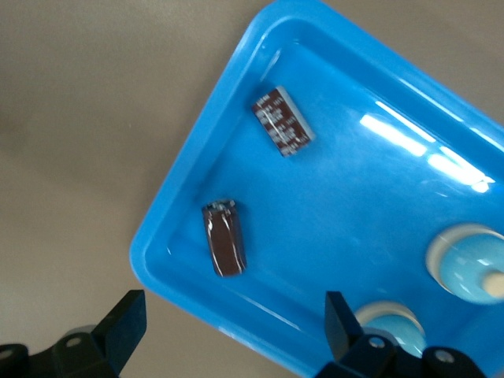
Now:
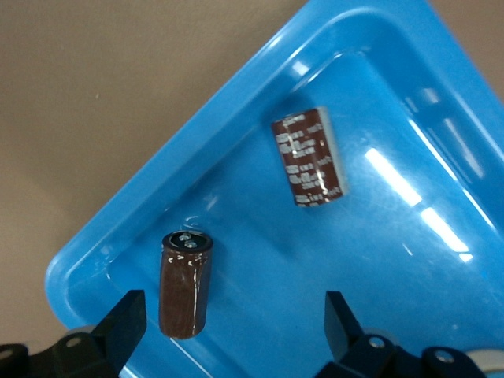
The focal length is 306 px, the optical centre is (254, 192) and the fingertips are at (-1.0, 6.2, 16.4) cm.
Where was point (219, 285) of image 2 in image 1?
[250, 235]
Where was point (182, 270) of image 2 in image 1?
[219, 225]
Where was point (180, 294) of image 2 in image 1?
[222, 242]
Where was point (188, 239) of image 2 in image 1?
[218, 204]
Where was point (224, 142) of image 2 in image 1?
[224, 130]
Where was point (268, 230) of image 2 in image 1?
[271, 182]
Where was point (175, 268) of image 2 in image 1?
[214, 225]
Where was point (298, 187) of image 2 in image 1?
[280, 144]
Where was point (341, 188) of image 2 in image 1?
[308, 135]
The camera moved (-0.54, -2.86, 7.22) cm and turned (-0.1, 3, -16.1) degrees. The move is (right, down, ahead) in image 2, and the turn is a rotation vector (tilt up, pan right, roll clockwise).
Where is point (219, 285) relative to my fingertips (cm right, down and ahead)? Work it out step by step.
Same point in image 1: (250, 235)
Lens distortion: small
With the camera's turn undone = (250, 235) rotated by (0.1, -3, 16.1) degrees = (222, 230)
Parallax in y = 230 - 285 = -55 px
Pixels from centre = 230 - 192 = 38 px
Depth = (focal length × move down - pixels from centre × move ahead) / parallax = (306 × (-2.86) - 38 × 7.22) / (-55) = (-875.16 - 274.36) / (-55) = -1149.52 / (-55) = 20.9 cm
Right of the camera = (x - centre x) × depth / focal length = (219 - 254) × 20.9 / 306 = -2.4 cm
Down from the camera = (y - centre y) × depth / focal length = (285 - 192) × 20.9 / 306 = 6.4 cm
From the fingertips = (right, down, depth) - fingertips = (-2.4, 6.4, 20.9) - (-1.0, 6.2, 16.4) = (-1.4, 0.2, 4.5) cm
Between the fingers? no
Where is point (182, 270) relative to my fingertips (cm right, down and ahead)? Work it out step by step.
Same point in image 1: (219, 225)
Lens distortion: small
With the camera's turn undone = (219, 225) rotated by (0.1, -3, 16.1) degrees = (195, 211)
Parallax in y = 211 - 270 = -59 px
Pixels from centre = 211 - 192 = 19 px
Depth = (focal length × move down - pixels from centre × move ahead) / parallax = (306 × (-2.86) - 19 × 7.22) / (-59) = (-875.16 - 137.18) / (-59) = -1012.34 / (-59) = 17.2 cm
Right of the camera = (x - centre x) × depth / focal length = (182 - 254) × 17.2 / 306 = -4.0 cm
Down from the camera = (y - centre y) × depth / focal length = (270 - 192) × 17.2 / 306 = 4.4 cm
From the fingertips = (right, down, depth) - fingertips = (-4.0, 4.4, 17.2) - (-1.0, 6.2, 16.4) = (-3.0, -1.8, 0.8) cm
Between the fingers? no
